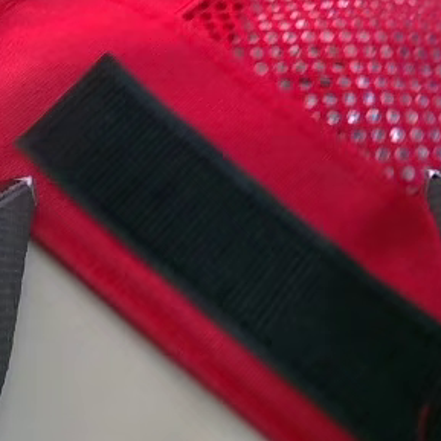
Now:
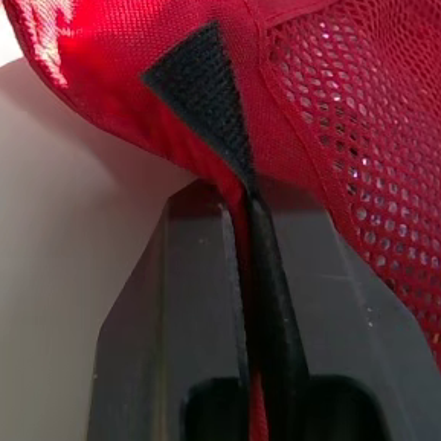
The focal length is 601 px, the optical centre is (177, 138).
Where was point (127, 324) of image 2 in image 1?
on the gripper
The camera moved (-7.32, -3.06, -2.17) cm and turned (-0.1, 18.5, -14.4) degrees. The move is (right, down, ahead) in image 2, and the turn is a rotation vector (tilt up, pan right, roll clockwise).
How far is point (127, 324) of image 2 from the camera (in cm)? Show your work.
In image 1: it moves with the camera, so can't triangulate
Depth by eye ~ 6.5 cm
